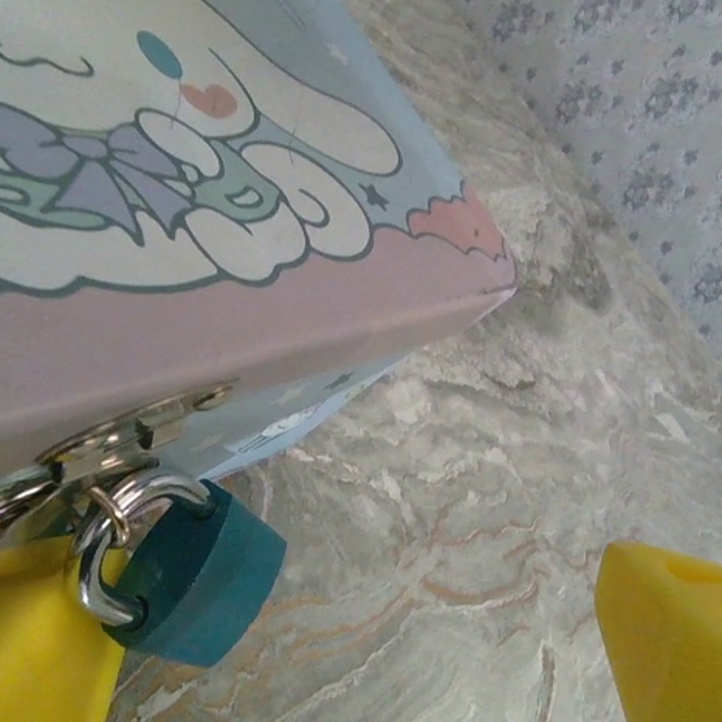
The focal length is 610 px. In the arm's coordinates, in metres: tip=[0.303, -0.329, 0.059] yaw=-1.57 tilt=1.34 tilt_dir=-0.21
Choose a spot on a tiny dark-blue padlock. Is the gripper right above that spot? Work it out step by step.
Tiny dark-blue padlock: at (202, 575)
Where the gripper would land: (206, 653)
Gap right in the picture ~ -0.026 m
Gap up in the picture ~ -0.009 m (measured in the arm's xy plane; from this camera angle, the point appears above the landing spot)
Picture right, in the arm's axes = (cos(yaw), sin(yaw)) = (cos(-1.57), sin(-1.57)) = (0.001, -1.000)
Picture up, in the arm's axes = (-sin(yaw), cos(yaw)) = (1.000, 0.001)
Move = gap right * picture right + gap up * picture up = -0.026 * (0.001, -1.000) + (-0.009) * (1.000, 0.001) = (-0.009, 0.026) m
New position = tip + move = (0.303, -0.329) + (-0.009, 0.026) = (0.294, -0.303) m
Length of the move = sqrt((-0.009)**2 + 0.026**2) = 0.028 m
Lined up (within 0.02 m)? 0.028 >= 0.02, so no
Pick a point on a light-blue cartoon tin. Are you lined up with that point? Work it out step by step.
Light-blue cartoon tin: at (163, 180)
Where the gripper would land: (206, 653)
Gap right in the picture ~ -0.054 m
Gap up in the picture ~ 0.021 m
Picture right, in the arm's axes = (cos(yaw), sin(yaw)) = (cos(-1.57), sin(-1.57)) = (0.001, -1.000)
Picture up, in the arm's axes = (-sin(yaw), cos(yaw)) = (1.000, 0.001)
Move = gap right * picture right + gap up * picture up = -0.054 * (0.001, -1.000) + 0.021 * (1.000, 0.001) = (0.021, 0.054) m
New position = tip + move = (0.303, -0.329) + (0.021, 0.054) = (0.324, -0.275) m
Length of the move = sqrt(0.021**2 + 0.054**2) = 0.058 m
Lined up (within 0.02 m)? 0.058 >= 0.02, so no
